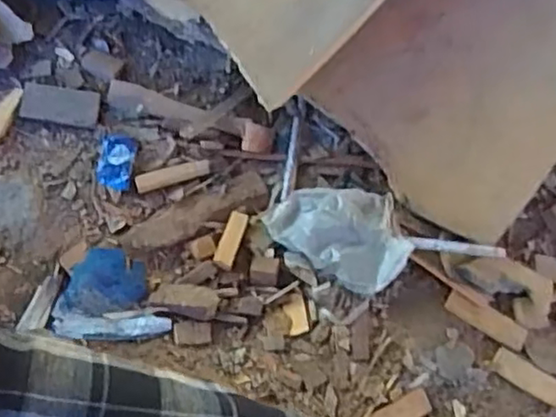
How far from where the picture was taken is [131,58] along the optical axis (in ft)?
4.146

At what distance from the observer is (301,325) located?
110.8cm

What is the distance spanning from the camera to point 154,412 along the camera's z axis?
43.0 centimetres

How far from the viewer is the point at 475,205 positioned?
117.1 cm

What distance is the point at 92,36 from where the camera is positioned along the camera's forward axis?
4.147 feet

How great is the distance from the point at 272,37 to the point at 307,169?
0.807ft

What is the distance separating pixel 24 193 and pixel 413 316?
0.704 m

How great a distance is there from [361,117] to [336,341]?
1.337 ft

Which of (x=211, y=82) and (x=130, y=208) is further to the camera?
(x=211, y=82)

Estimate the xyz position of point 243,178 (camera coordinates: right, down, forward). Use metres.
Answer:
(-0.066, -0.053, 1.201)

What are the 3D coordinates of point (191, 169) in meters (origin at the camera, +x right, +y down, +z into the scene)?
(-0.160, -0.069, 1.175)

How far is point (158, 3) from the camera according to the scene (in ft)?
3.797

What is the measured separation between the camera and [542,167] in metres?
1.197

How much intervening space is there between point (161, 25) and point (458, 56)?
54.4cm

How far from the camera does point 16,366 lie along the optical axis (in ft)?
1.366

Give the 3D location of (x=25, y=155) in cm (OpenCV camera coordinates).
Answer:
(-46.5, -9.8, 115.1)

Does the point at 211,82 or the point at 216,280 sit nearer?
the point at 216,280

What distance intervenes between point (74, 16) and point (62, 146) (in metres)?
0.286

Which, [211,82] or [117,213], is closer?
[117,213]

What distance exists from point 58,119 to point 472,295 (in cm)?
80.1

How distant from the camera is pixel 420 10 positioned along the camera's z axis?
4.030ft
